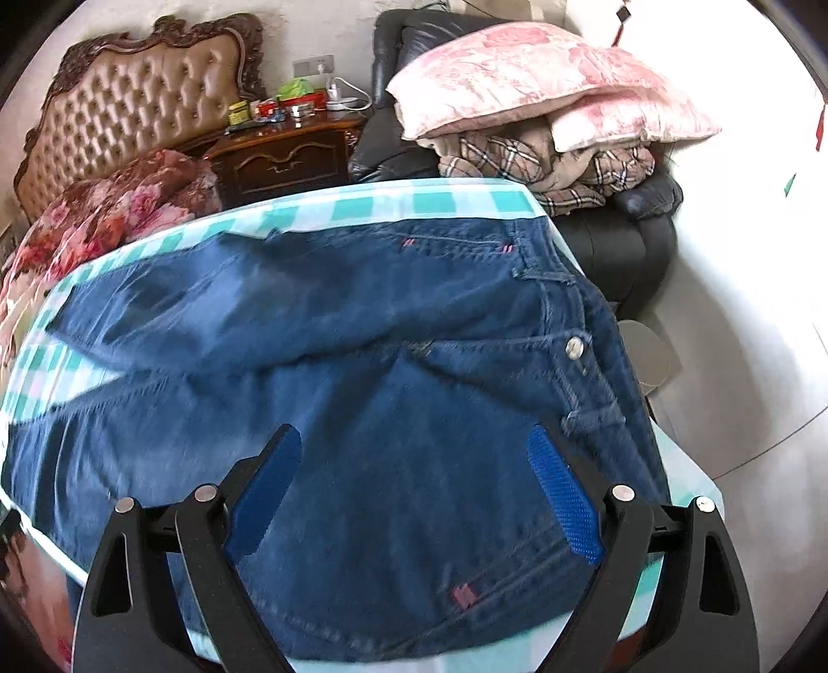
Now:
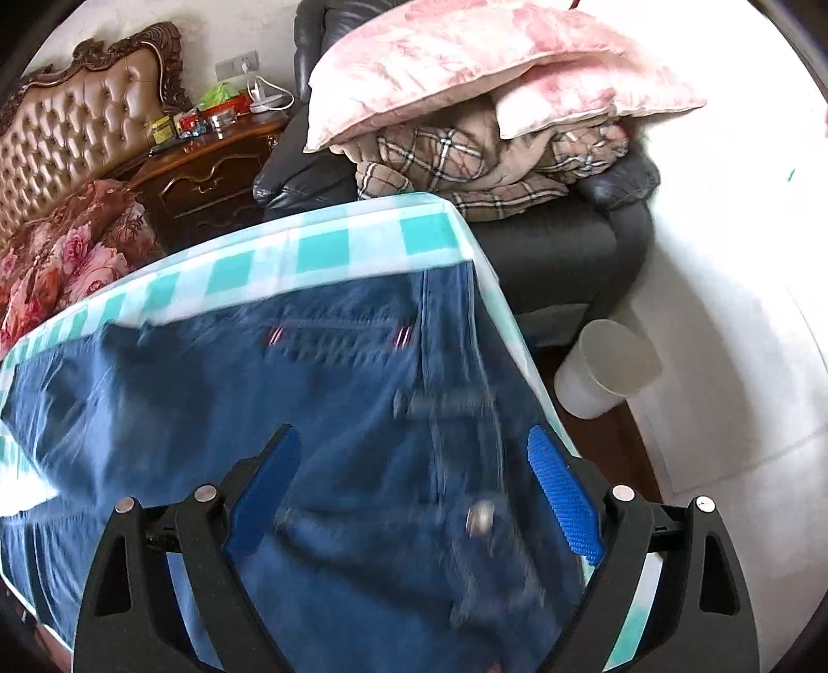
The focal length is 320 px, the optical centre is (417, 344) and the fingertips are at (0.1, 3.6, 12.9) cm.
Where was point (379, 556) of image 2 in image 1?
[504, 374]
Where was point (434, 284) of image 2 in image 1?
[523, 226]
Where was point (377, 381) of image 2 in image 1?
[494, 267]
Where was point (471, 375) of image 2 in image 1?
[557, 267]
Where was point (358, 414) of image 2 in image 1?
[486, 279]
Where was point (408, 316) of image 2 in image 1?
[508, 241]
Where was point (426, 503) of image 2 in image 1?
[537, 336]
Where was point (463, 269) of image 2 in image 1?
[541, 220]
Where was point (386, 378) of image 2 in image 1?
[501, 265]
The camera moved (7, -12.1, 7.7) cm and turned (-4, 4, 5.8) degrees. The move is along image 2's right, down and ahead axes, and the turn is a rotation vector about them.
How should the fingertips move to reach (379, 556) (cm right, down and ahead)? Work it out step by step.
Match in image 1: (504, 374)
Lens distortion: too large to triangulate
Depth ≈ 14.7 cm
Right of the camera ≈ -2.1 cm
Down from the camera ≈ 11.7 cm
Offset = (right, down, depth) − fingertips = (-2.1, 11.7, 14.7) − (0.1, 3.6, 12.9) = (-2.2, 8.1, 1.8) cm
Is that point where the fingertips would close? no
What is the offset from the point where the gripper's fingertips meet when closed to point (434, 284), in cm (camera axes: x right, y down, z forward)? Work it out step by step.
Match in image 1: (523, 226)
Lens distortion: too large to triangulate
Depth ≈ 25.8 cm
Right of the camera = (x − centre x) × depth ÷ focal length = (434 − 417) × 25.8 ÷ 320 = 1.4 cm
Down from the camera = (y − centre y) × depth ÷ focal length = (284 − 344) × 25.8 ÷ 320 = -4.8 cm
Offset = (right, down, depth) − fingertips = (1.4, -4.8, 25.8) − (0.1, 3.6, 12.9) = (1.3, -8.4, 12.9) cm
Is that point where the fingertips would close? no
